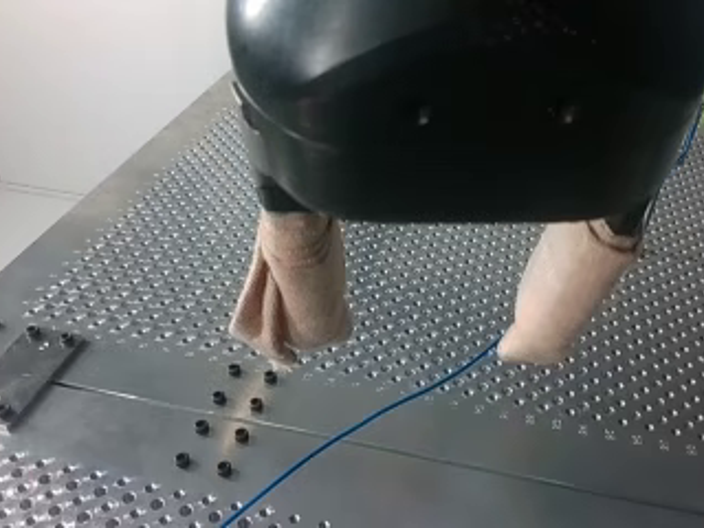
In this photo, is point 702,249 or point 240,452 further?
point 702,249

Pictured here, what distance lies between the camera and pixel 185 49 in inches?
63.56

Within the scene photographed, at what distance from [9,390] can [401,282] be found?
0.337 metres

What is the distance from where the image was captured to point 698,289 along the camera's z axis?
2.107 ft

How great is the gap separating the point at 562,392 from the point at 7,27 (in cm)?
171.6

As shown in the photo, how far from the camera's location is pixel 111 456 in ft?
1.551

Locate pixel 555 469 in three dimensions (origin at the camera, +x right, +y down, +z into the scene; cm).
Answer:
(14.5, 14.7, 46.4)

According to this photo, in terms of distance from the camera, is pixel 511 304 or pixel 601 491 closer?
pixel 601 491

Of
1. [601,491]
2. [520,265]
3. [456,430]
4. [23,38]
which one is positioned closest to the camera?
[601,491]

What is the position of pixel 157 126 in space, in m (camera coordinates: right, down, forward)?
(-0.495, -0.350, 1.762)

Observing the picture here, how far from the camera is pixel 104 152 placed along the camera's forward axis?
73.24 inches

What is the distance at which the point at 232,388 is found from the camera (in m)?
0.525

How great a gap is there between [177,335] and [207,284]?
2.81 inches

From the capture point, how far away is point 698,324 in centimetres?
59.9

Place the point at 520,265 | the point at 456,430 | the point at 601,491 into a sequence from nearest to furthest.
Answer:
the point at 601,491 → the point at 456,430 → the point at 520,265

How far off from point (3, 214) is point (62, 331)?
154.4 cm

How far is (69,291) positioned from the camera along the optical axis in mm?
619

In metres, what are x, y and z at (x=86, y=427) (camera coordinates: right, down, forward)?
(-0.190, 0.118, 0.493)

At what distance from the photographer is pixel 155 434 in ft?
1.602

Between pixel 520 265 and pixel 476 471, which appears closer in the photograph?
pixel 476 471

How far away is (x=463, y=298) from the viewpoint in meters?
0.627

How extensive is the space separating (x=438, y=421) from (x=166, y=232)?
0.359 meters

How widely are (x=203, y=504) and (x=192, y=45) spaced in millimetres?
1367
